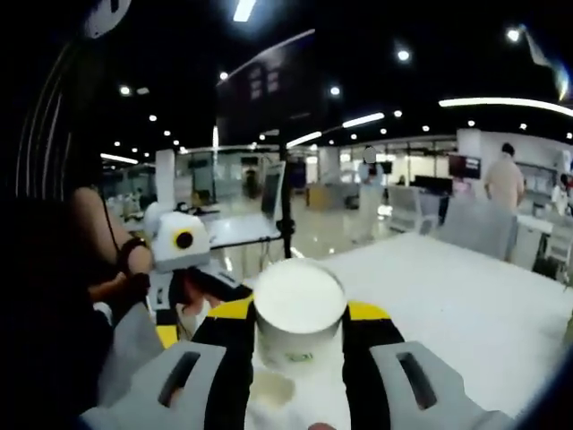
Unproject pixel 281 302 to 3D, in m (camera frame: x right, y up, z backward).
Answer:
(-0.008, -0.044, -0.092)

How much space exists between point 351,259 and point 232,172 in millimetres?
5996

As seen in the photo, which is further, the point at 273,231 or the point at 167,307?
the point at 273,231

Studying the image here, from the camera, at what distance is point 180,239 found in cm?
18.5

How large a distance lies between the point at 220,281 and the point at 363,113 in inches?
202.58

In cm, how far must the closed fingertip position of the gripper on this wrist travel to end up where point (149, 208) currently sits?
21.9

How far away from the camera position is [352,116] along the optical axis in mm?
4451

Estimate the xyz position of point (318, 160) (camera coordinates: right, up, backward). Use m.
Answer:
(0.717, 1.852, -5.936)

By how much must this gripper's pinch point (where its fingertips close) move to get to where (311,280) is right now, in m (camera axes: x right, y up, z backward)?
(-0.003, 0.019, 0.023)

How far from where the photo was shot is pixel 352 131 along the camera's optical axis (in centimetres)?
554.4

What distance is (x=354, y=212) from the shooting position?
5299 mm

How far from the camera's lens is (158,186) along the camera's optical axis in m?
5.099

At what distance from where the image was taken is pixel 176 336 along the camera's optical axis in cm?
13.3

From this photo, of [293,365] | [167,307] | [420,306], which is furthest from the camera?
[420,306]

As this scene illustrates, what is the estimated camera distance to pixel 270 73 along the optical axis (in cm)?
53.0

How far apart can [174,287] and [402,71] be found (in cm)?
360.4

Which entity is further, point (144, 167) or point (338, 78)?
point (144, 167)

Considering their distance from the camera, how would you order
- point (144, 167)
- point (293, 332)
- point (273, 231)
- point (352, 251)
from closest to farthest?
point (293, 332) < point (273, 231) < point (352, 251) < point (144, 167)

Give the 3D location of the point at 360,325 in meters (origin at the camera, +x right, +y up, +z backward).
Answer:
(0.032, -0.053, -0.080)

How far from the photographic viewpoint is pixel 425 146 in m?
4.496

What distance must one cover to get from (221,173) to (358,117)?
4.558 m

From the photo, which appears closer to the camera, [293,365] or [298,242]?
[293,365]

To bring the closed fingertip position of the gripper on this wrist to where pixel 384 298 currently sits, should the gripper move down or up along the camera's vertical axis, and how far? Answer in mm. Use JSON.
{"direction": "down", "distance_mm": 183}

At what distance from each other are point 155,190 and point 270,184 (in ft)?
20.998

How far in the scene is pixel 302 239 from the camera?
3.405 metres

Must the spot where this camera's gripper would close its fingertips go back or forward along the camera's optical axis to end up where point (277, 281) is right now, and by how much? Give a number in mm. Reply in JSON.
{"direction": "back", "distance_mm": 25}

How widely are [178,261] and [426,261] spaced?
870mm
